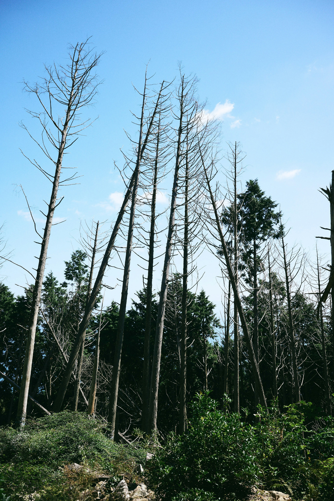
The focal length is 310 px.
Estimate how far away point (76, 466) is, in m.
5.551
